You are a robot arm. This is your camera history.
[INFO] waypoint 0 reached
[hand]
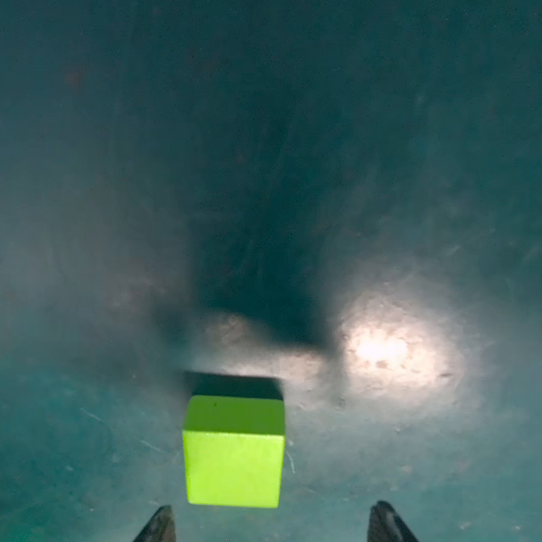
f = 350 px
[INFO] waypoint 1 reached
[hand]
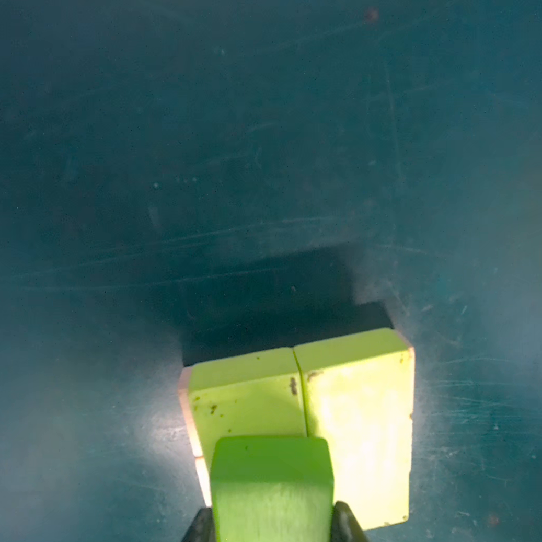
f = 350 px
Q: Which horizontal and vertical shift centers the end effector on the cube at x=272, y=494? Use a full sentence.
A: Aligning the claw with the cube at x=272, y=494 in the end effector's frame takes 1 mm to the right and 13 mm up.
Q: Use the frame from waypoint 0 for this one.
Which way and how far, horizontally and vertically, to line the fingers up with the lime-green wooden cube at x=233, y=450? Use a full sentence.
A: The gripper is lined up with the lime-green wooden cube at x=233, y=450 once it moves 10 mm to the left and 10 mm up.
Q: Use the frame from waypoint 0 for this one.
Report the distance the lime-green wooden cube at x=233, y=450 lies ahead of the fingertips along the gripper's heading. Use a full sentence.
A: The gripper's remaining advance to be level with the lime-green wooden cube at x=233, y=450 is 13 mm.
